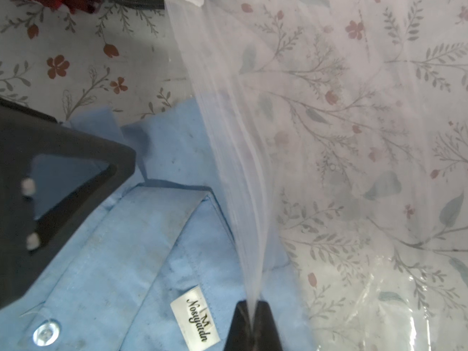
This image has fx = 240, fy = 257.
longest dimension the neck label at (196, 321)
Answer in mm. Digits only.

36

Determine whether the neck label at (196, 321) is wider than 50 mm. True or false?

False

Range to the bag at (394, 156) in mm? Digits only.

199

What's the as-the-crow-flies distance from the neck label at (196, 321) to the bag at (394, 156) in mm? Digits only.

190

